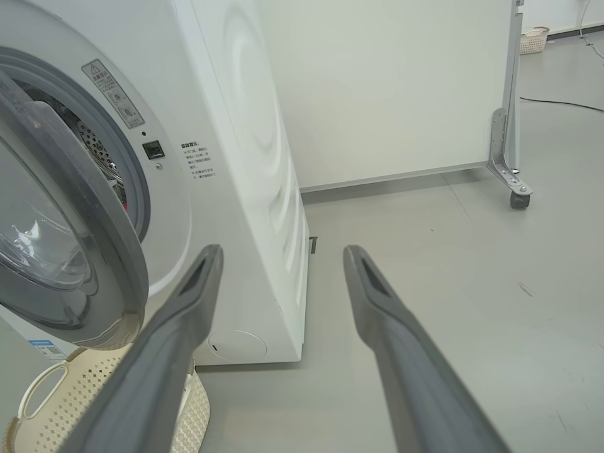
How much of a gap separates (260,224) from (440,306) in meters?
0.438

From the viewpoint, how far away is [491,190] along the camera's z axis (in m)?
0.978

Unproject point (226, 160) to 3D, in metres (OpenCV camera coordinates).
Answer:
(-0.089, -0.079, 0.359)

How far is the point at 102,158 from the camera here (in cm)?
39.0

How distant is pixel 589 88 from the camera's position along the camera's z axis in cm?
151.0

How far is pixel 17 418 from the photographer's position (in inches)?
16.14

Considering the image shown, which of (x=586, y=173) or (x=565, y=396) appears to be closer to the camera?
(x=565, y=396)

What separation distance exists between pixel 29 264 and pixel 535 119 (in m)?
1.739

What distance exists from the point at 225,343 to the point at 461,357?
1.389 feet

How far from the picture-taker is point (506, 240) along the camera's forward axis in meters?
0.784

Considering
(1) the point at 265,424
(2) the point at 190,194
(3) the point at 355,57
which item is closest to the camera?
(2) the point at 190,194

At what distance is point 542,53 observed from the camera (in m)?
2.236

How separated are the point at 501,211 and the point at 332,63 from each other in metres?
0.600

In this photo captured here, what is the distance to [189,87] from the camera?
314 millimetres

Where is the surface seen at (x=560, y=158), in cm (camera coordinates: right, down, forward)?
(82.8, -21.6, 105.4)

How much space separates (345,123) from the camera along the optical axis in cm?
90.5

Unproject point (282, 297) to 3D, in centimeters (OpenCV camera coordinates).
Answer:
(-3.4, 11.8, 50.0)

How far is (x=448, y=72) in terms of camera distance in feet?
2.719

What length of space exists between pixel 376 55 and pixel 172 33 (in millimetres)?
653

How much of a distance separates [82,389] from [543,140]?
1.572 meters

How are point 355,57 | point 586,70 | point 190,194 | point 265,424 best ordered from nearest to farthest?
point 190,194, point 265,424, point 355,57, point 586,70

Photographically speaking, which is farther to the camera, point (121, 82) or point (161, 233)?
point (161, 233)

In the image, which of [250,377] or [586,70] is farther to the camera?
[586,70]
